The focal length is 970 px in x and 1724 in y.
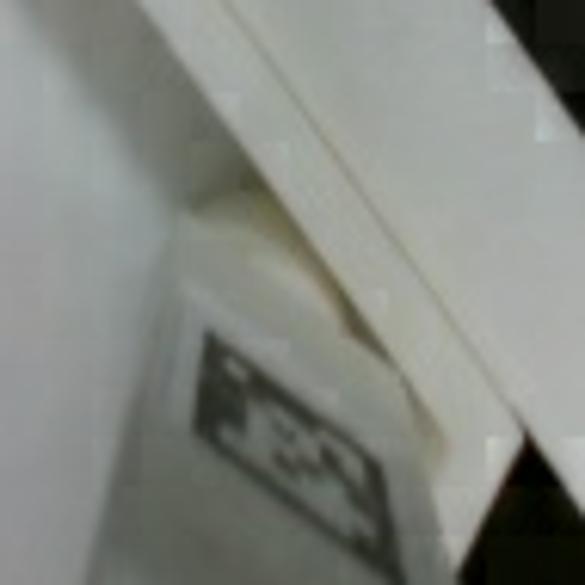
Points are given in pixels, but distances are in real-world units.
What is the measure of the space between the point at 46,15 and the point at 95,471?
40mm

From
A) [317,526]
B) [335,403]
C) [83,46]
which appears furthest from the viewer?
[83,46]

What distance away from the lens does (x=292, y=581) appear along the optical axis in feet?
0.256

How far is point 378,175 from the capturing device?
121mm

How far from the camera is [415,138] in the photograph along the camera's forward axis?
0.394 ft

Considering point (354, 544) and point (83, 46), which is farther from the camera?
point (83, 46)

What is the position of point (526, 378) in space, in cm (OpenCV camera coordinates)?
(2.9, 0.6, 12.4)

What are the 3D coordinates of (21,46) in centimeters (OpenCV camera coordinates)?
(-4.1, -2.1, 14.3)

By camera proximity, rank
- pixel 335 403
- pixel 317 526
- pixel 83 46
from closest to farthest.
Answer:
pixel 317 526 < pixel 335 403 < pixel 83 46

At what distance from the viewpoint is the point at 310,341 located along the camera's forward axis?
0.117 m

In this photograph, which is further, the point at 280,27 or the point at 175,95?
the point at 175,95

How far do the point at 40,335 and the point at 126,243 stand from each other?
0.052ft

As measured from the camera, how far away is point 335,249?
124 millimetres

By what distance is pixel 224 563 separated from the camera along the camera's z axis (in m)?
0.074

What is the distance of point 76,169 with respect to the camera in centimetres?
14.6

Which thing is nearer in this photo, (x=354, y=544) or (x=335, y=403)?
(x=354, y=544)

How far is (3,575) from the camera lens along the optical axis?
0.154m

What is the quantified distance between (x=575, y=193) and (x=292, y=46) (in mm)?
36

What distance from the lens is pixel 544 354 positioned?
12.4 cm

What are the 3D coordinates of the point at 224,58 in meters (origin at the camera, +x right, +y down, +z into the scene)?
(-0.008, -0.016, 0.120)

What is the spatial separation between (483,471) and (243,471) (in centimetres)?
5.0

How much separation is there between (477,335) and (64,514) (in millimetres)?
67

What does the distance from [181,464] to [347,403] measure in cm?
3.2
